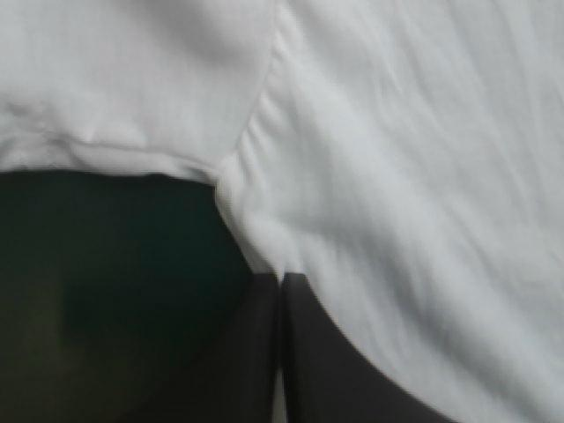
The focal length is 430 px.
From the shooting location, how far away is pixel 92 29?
0.112m

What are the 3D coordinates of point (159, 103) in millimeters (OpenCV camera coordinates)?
(-31, -23, 114)

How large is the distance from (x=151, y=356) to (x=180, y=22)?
0.291 ft

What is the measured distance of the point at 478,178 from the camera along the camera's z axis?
126mm

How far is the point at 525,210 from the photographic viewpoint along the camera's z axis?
127 mm

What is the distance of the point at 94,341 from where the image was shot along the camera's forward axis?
0.385 ft

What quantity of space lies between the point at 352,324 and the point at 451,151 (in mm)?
57

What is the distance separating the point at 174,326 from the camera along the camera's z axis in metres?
0.119

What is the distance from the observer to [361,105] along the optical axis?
0.122 m

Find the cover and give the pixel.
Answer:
[379, 194]

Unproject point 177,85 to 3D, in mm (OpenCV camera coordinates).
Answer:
(-27, -28, 115)

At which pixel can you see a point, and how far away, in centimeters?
[279,279], 11.2 centimeters

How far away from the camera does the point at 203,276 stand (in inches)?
4.68

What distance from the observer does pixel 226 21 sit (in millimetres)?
112

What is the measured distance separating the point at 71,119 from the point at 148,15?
0.033 metres

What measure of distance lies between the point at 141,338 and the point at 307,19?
9.7 centimetres
